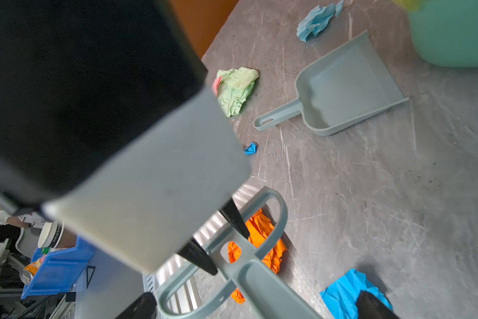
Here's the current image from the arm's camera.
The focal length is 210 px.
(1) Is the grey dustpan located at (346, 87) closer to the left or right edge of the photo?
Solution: right
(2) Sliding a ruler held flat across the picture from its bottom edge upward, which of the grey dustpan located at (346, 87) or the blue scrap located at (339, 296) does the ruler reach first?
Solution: the blue scrap
